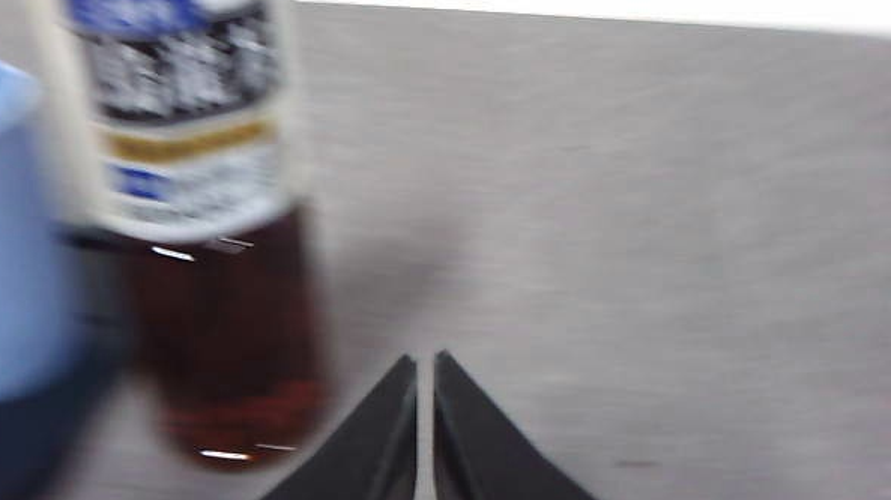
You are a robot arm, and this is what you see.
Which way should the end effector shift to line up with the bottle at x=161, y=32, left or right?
That's left.
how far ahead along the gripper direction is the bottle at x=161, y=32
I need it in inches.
2.7 inches forward.
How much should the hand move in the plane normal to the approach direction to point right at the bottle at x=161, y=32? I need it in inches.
You'd move 2.6 inches left and 2.1 inches up.
